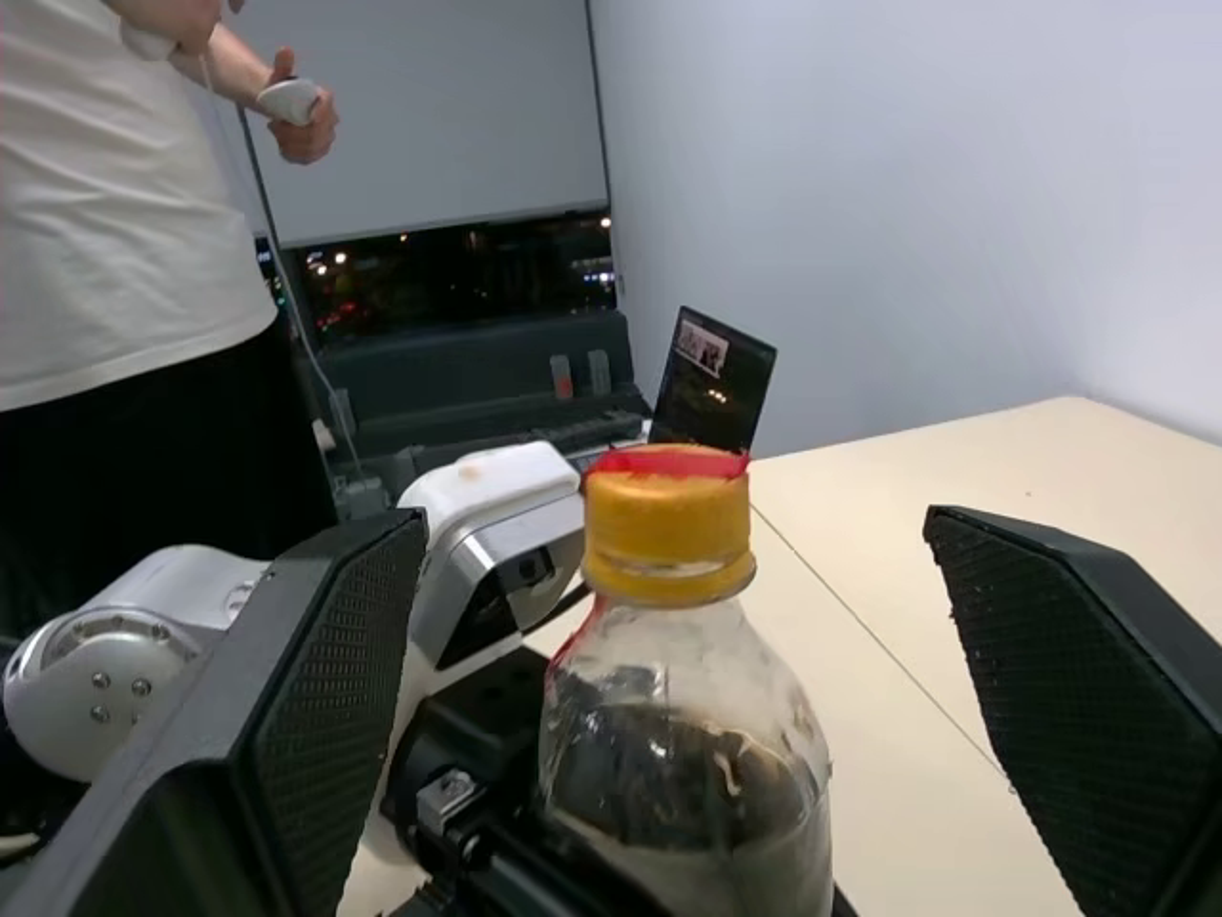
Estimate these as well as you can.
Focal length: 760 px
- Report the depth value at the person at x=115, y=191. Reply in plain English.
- The person at x=115, y=191 lies at roughly 70.4 cm from the camera.
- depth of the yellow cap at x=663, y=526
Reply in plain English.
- Looking through the camera, the yellow cap at x=663, y=526 is about 10.5 cm away.
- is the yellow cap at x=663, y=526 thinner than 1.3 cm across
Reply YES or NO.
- NO
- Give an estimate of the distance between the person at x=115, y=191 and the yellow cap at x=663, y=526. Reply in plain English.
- Measured point to point, the person at x=115, y=191 and the yellow cap at x=663, y=526 are 80.5 cm apart.
